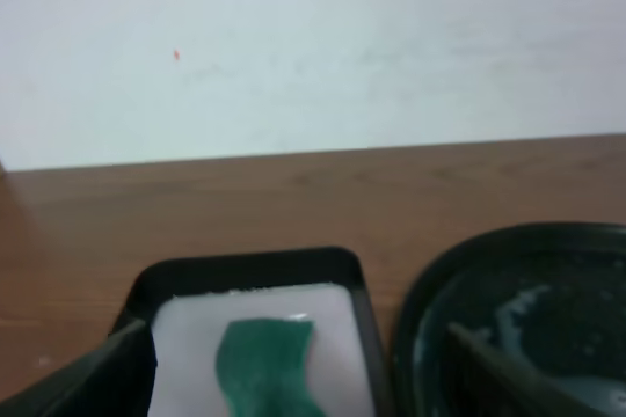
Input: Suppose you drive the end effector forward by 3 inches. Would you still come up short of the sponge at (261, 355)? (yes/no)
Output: Yes
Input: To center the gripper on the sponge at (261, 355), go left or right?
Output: Left
